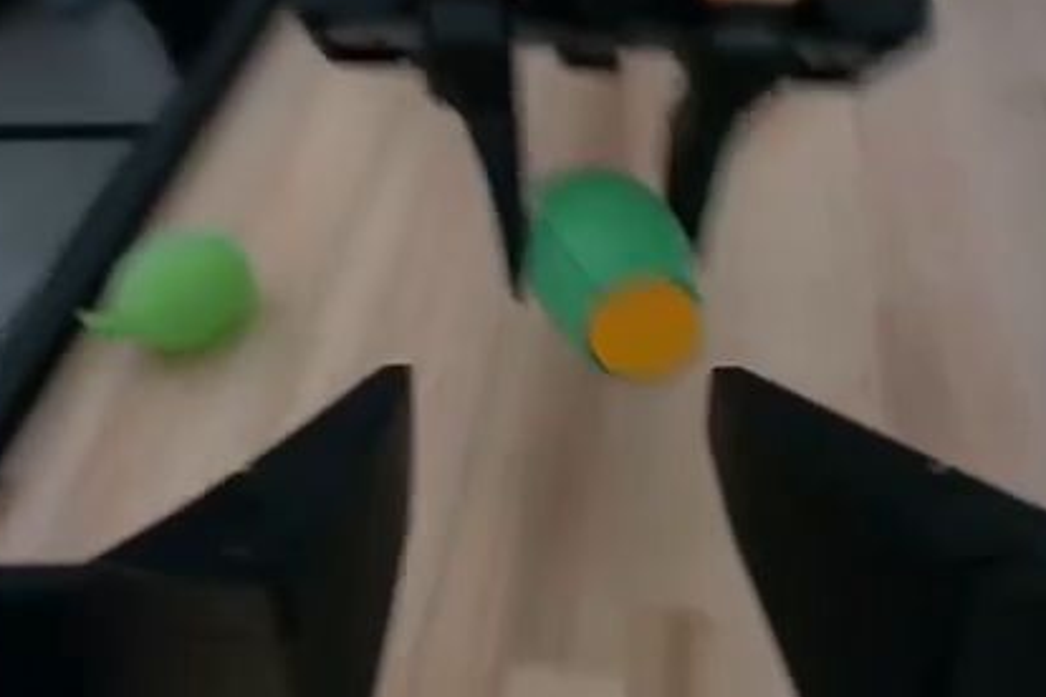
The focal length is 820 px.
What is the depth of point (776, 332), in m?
0.347
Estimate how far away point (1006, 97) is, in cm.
41.2
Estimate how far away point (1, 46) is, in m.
2.532
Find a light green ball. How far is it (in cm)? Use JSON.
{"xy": [180, 291], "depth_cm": 38.3}
